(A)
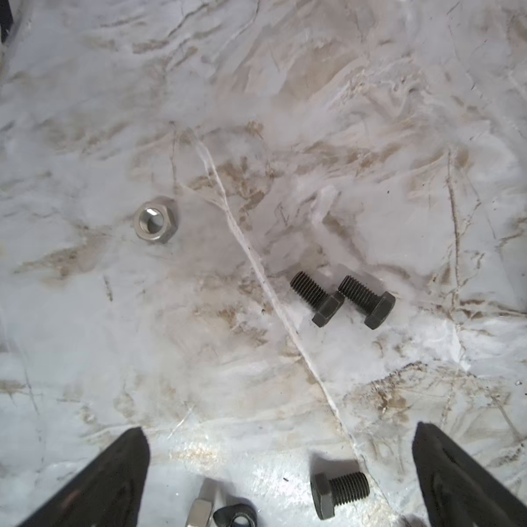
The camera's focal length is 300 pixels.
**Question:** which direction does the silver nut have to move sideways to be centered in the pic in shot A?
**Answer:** right

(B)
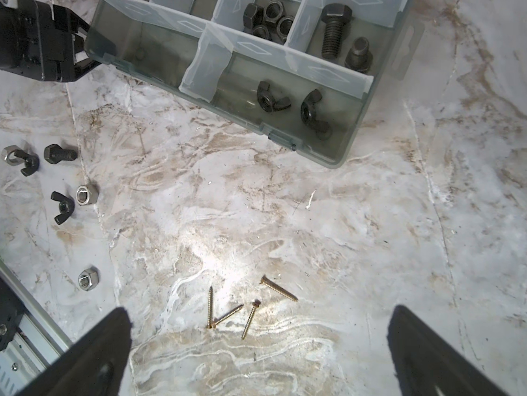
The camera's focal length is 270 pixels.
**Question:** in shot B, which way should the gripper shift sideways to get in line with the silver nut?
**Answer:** left

